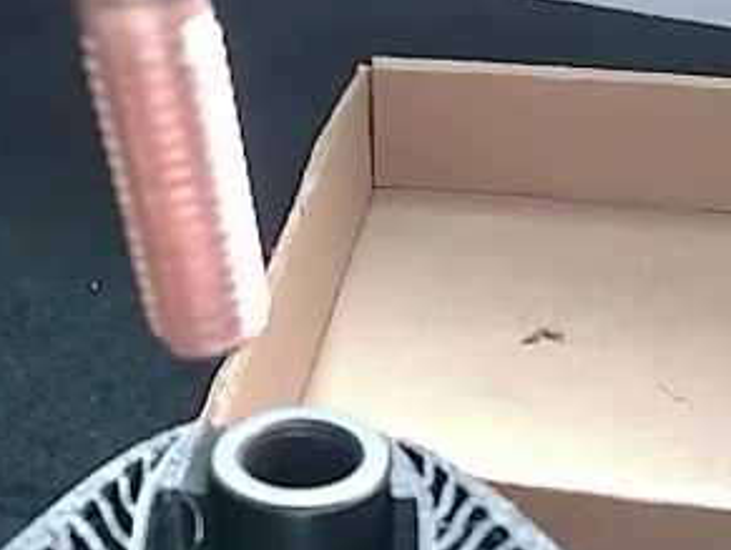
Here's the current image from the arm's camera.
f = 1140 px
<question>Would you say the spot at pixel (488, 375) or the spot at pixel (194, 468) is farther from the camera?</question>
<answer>The spot at pixel (488, 375), I'd say.</answer>
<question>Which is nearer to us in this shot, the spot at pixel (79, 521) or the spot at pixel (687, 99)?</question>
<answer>The spot at pixel (79, 521), by the look of it.</answer>
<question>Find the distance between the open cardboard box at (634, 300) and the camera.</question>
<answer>About 31.6 cm from the camera.</answer>
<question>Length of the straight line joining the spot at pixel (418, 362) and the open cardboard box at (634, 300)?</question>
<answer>They're about 6.5 cm apart.</answer>
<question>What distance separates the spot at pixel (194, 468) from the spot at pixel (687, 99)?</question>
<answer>Best guess: 23.6 cm.</answer>
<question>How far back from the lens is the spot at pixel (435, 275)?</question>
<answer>Roughly 32.5 cm from the viewpoint.</answer>
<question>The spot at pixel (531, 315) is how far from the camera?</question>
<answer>The camera is 31.2 cm from the spot at pixel (531, 315).</answer>
